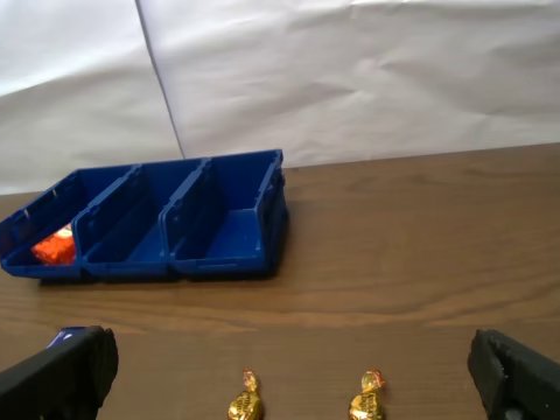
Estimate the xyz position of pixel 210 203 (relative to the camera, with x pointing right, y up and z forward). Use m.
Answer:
(-0.084, 0.008, 0.469)

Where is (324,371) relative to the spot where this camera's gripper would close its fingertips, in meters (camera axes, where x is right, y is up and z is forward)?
(0.029, -0.090, 0.185)

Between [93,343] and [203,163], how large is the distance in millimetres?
393

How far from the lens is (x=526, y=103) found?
52.9 cm

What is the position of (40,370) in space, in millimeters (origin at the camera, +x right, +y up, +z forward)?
(-44, -30, 72)

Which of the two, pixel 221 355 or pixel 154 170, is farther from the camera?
pixel 154 170

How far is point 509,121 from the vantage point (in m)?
0.545

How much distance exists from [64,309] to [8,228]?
0.115 metres

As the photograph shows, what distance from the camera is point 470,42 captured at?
498 millimetres

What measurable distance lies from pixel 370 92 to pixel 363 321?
0.348m

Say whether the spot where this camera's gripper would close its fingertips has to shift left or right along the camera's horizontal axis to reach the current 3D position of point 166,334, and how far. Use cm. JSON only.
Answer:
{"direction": "left", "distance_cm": 10.7}

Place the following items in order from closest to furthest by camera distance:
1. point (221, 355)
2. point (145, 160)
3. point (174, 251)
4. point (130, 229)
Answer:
point (221, 355), point (174, 251), point (130, 229), point (145, 160)

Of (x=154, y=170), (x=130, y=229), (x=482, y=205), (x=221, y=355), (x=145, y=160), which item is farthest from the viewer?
(x=145, y=160)

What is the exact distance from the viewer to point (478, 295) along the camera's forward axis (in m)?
0.322

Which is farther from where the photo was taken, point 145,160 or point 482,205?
point 145,160

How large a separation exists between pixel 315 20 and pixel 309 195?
233 millimetres

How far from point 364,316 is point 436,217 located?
0.587 feet

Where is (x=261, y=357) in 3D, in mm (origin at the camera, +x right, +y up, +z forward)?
(-14, -118, 306)

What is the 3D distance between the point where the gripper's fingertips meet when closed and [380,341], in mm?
227

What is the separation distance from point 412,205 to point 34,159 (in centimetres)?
64.3

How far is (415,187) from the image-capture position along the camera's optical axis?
0.508 m

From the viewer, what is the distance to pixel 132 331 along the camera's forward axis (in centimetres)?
35.7

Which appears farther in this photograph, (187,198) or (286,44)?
(286,44)

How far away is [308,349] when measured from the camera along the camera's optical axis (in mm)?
306

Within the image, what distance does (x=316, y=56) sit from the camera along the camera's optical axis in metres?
0.524

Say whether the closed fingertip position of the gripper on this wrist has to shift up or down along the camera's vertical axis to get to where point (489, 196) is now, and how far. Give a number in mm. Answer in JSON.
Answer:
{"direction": "up", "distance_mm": 48}

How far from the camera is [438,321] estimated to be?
306 millimetres
